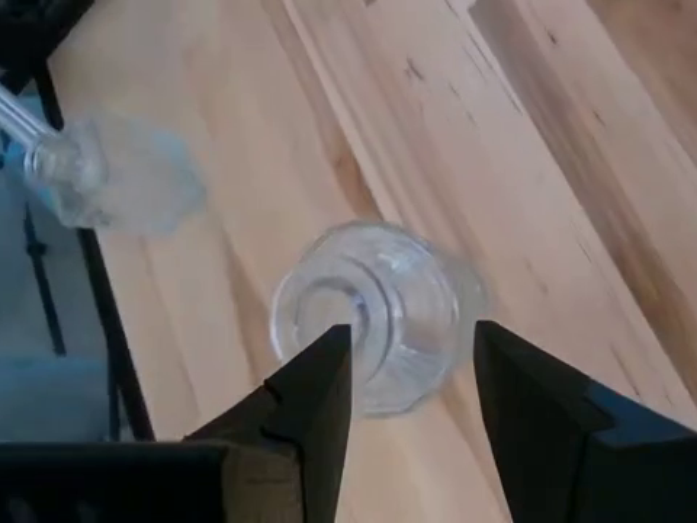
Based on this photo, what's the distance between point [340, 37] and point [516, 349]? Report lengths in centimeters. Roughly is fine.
24 cm.
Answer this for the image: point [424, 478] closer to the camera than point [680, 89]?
Nope.
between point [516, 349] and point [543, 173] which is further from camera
Point [543, 173].
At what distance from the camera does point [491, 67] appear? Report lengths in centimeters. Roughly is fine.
23 cm.
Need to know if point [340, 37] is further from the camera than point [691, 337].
Yep.
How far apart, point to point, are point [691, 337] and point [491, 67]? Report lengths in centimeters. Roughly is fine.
15 cm.
